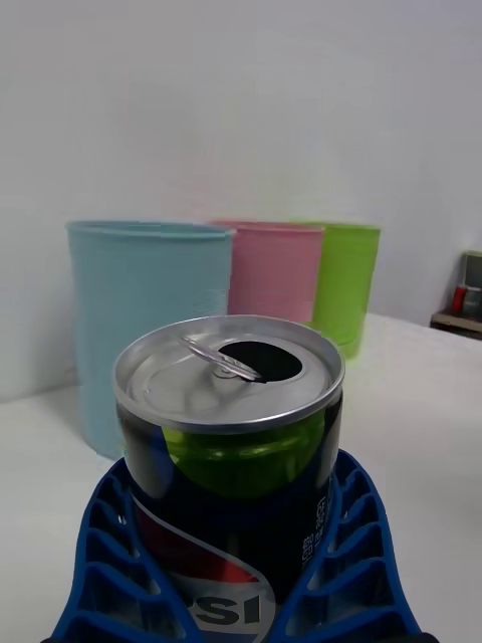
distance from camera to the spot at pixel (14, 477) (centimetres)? Its depth is about 35.6 cm.
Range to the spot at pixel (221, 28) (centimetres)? It's 54.0 cm away.
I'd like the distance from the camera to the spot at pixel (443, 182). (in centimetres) 114.2 cm.
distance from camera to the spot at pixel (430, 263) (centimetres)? It's about 124.3 cm away.
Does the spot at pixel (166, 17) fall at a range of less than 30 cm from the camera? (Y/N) N
